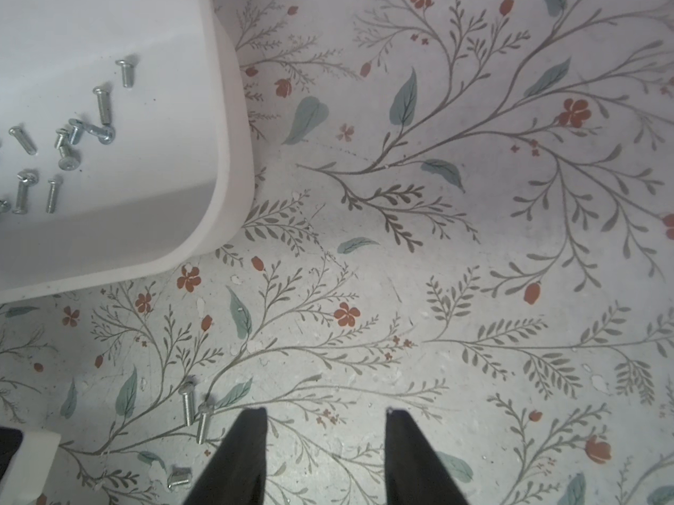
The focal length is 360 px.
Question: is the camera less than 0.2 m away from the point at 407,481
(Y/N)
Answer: Y

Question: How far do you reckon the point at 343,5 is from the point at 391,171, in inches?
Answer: About 4.1 in

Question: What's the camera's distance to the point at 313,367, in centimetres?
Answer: About 21.9 cm

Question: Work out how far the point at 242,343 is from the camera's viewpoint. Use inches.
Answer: About 8.9 in

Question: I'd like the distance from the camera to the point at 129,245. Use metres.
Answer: About 0.236 m

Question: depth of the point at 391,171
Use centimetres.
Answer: About 21.1 cm

